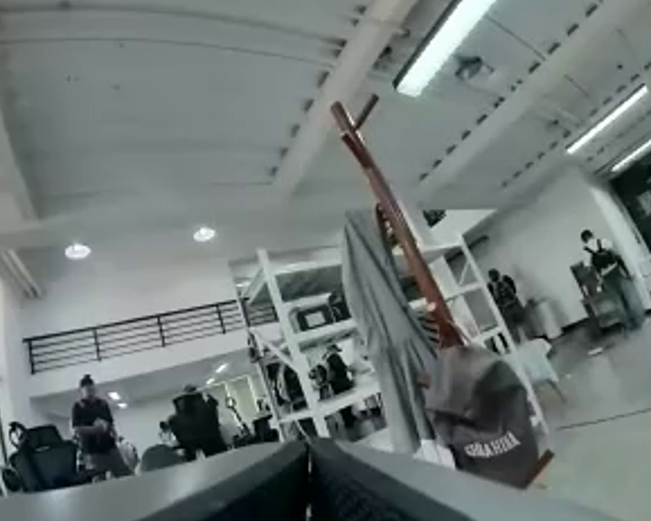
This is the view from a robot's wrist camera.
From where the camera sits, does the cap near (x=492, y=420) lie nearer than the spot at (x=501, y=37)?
Yes
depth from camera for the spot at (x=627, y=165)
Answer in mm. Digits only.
4908
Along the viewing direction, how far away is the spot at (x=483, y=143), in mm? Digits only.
3378
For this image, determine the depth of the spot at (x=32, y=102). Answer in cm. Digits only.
144.5
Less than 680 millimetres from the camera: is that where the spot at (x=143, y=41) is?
No
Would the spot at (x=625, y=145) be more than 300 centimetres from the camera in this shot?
Yes
